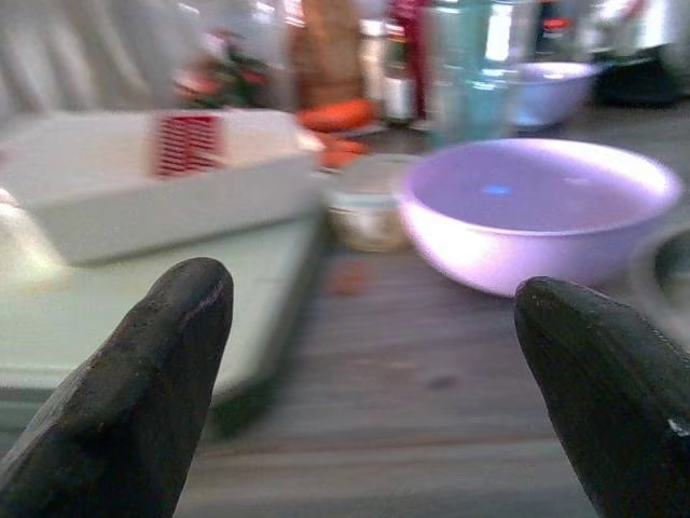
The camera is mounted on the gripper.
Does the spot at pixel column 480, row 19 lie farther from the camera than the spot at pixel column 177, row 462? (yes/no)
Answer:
yes
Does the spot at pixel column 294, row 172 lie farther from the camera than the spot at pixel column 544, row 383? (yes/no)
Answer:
yes
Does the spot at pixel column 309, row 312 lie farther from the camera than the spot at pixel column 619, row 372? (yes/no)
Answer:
yes
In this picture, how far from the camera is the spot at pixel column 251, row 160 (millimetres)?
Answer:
320
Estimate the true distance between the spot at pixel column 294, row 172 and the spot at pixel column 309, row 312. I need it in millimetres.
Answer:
98
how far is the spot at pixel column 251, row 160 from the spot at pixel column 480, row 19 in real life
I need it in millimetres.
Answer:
224
